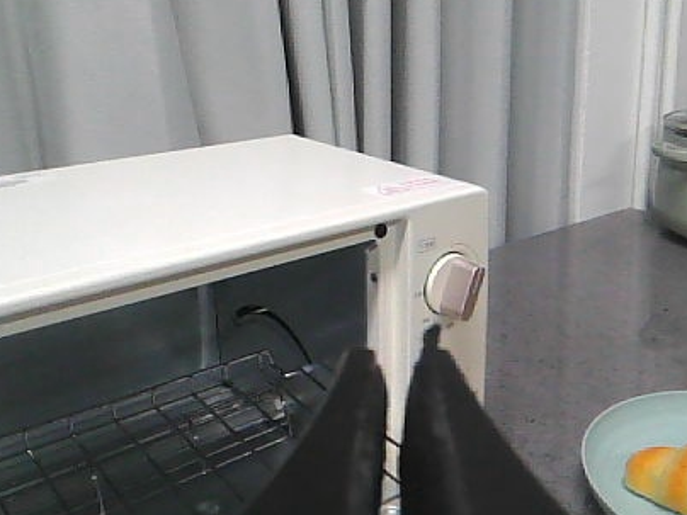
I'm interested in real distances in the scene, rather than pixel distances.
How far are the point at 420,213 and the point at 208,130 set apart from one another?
15.13 inches

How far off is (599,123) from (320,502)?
106.5 centimetres

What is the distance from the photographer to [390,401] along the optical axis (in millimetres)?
97

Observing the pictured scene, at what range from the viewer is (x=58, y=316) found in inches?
13.62

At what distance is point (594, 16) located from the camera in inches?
40.40

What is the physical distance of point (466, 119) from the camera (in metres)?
0.958

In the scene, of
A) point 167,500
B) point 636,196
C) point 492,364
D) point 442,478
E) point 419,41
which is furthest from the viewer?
point 636,196

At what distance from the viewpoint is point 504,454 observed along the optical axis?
0.087m

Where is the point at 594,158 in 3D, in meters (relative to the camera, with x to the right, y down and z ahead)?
(0.330, -0.129, 1.079)

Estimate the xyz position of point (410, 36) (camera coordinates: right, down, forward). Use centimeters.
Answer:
(7.1, -23.5, 87.1)

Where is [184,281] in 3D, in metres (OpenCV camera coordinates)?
(-0.069, 0.010, 0.374)

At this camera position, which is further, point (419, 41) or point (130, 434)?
point (419, 41)

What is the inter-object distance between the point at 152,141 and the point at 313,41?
192 millimetres

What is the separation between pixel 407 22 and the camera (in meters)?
0.870

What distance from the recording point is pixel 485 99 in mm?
946

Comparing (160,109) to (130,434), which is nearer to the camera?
(130,434)

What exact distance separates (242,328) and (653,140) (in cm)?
73.8

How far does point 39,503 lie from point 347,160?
264 millimetres

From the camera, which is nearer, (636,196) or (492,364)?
(492,364)

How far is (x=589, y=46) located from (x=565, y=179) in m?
0.172

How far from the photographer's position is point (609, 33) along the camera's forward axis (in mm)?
1048

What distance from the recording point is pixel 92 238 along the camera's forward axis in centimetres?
39.1

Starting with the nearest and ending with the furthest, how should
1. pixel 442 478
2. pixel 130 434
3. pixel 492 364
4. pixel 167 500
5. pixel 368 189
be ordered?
pixel 442 478 < pixel 368 189 < pixel 167 500 < pixel 130 434 < pixel 492 364
